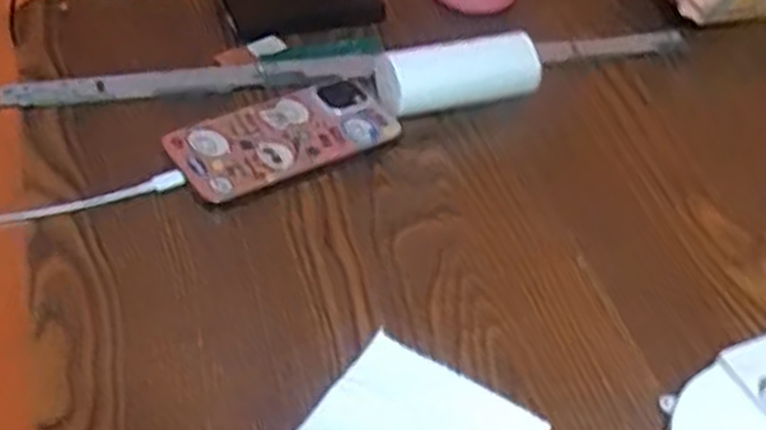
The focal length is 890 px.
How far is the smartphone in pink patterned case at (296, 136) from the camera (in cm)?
57.1
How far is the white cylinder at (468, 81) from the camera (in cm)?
59.4
